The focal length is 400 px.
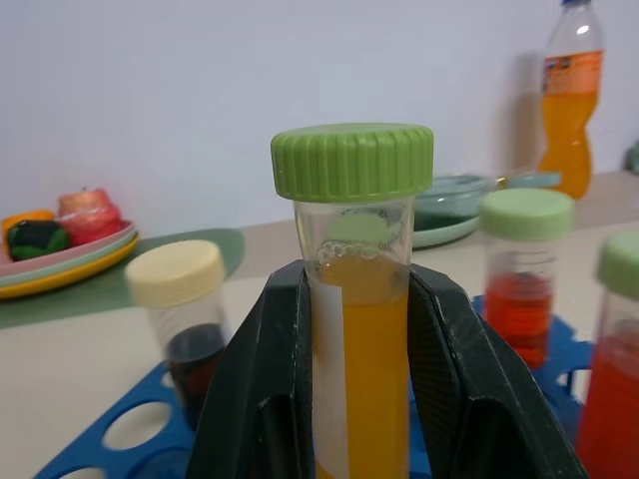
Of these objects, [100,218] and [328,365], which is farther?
[100,218]

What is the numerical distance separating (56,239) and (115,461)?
0.388 m

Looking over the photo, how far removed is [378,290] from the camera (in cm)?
8.0

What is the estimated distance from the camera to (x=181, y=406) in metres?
0.166

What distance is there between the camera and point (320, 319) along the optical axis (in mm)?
85

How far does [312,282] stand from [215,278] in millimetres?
84

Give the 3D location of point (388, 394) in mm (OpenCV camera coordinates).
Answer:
(16, 35, 89)

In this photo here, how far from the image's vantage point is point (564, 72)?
1.565ft

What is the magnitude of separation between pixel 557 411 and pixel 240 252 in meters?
0.403

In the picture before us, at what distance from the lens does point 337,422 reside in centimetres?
9.0

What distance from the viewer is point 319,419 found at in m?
0.092

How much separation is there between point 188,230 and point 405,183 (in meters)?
0.568

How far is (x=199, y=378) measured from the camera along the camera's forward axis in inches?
6.28

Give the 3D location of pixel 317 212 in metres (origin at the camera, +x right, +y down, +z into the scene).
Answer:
(0.000, -0.006, 0.076)

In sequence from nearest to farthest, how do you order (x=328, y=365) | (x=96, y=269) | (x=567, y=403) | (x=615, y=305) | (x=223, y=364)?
(x=223, y=364), (x=328, y=365), (x=615, y=305), (x=567, y=403), (x=96, y=269)

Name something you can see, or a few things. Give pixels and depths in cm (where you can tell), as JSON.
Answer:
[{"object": "blue rack", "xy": [120, 438]}, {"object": "yellow tube", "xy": [356, 329], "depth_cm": 8.2}]

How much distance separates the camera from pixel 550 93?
49.4cm

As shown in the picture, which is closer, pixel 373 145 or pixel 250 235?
pixel 373 145
